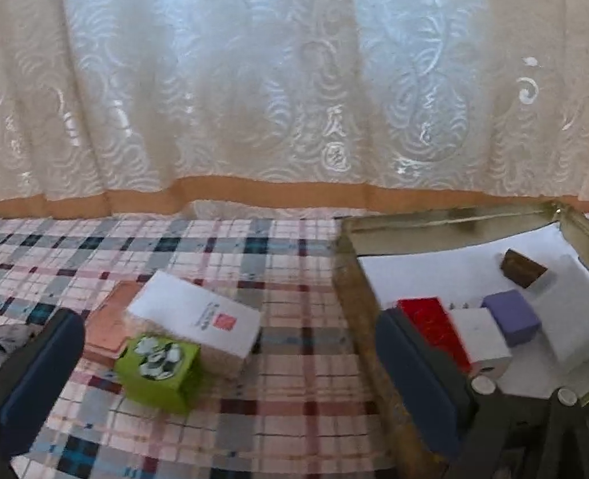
(1) The surface at (400,340) and the surface at (165,149): which one is nearer to the camera?
A: the surface at (400,340)
B: the surface at (165,149)
Solution: A
(2) I'd like to know the distance between the surface at (283,392) and the surface at (165,149).
A: 0.26 m
B: 0.15 m
Solution: A
(3) Checking: how far is the surface at (174,382) from my camera right now?
A: 0.16 m
B: 0.24 m
Solution: A
(4) What distance is the surface at (128,110) from the camera at?
A: 0.41 m
B: 0.20 m
C: 0.14 m
D: 0.28 m
Solution: D
(5) How far off is the surface at (283,392) from whoever took this picture?
A: 0.85 m
B: 0.09 m
C: 0.19 m
D: 0.41 m
Solution: C
(6) dist the surface at (128,110) to the surface at (400,340)?
A: 0.30 m
B: 0.48 m
Solution: A
(7) Out of the surface at (124,282) and the surface at (279,175), which is closer in?
A: the surface at (124,282)
B: the surface at (279,175)
Solution: A
(8) How far is the surface at (279,175) to the surface at (174,382)?
A: 0.13 m
B: 0.24 m
C: 0.04 m
D: 0.07 m
Solution: B
